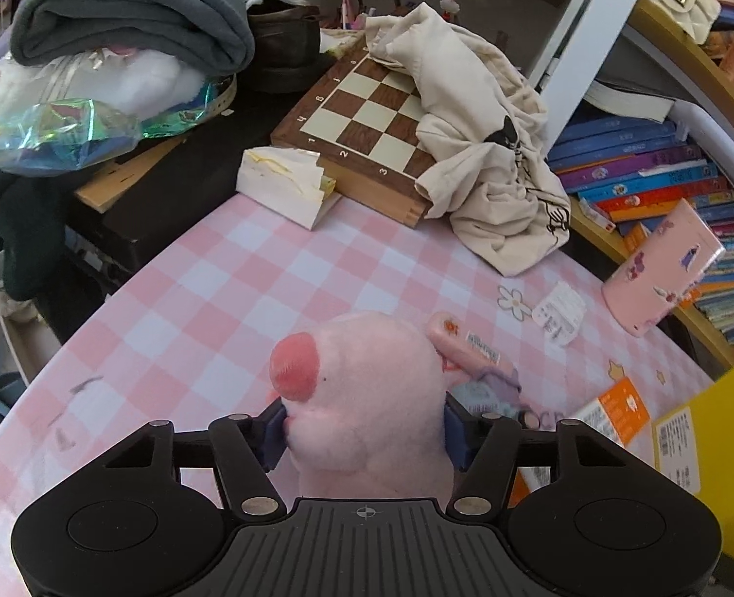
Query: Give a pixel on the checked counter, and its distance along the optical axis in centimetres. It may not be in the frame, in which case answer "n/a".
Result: (x=211, y=288), 21 cm
